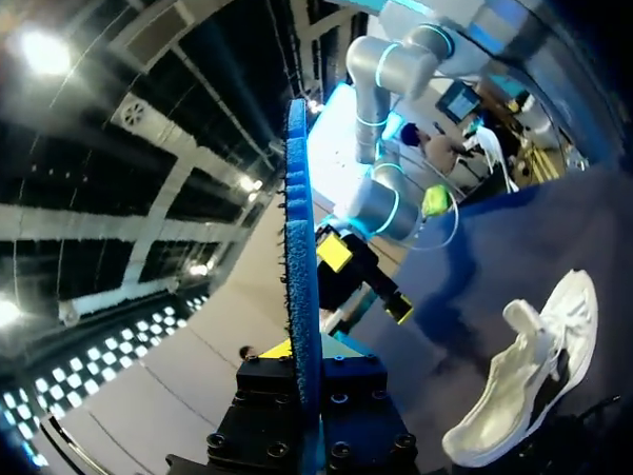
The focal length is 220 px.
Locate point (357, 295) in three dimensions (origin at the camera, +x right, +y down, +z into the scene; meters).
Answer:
(0.338, 0.473, 1.763)

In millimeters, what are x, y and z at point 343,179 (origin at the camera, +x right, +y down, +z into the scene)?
(252, -537, 2005)

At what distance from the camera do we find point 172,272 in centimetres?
512.5

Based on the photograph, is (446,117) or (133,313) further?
(133,313)

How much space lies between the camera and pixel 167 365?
151.5 centimetres

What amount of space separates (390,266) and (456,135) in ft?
5.901

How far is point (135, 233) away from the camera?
350.4cm

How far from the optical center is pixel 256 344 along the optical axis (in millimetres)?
2334

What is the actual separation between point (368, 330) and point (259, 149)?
18.567 ft

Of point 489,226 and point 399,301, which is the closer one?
point 399,301

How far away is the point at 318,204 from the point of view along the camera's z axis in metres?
2.406

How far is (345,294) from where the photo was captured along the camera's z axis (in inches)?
12.17

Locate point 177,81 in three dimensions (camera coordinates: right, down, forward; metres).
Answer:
(-2.347, -2.708, 2.539)

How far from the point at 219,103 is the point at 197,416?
16.236 feet

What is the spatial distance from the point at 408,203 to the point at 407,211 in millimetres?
19

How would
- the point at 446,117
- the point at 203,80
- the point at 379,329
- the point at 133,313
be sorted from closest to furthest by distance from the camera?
the point at 379,329
the point at 446,117
the point at 203,80
the point at 133,313

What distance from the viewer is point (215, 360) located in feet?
6.328

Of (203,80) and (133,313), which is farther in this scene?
(133,313)

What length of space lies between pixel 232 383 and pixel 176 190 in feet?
12.929

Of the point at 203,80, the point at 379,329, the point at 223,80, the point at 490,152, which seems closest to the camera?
the point at 379,329

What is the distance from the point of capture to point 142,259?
13.077 ft

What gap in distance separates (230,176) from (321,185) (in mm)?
3939

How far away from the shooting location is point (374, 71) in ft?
1.190
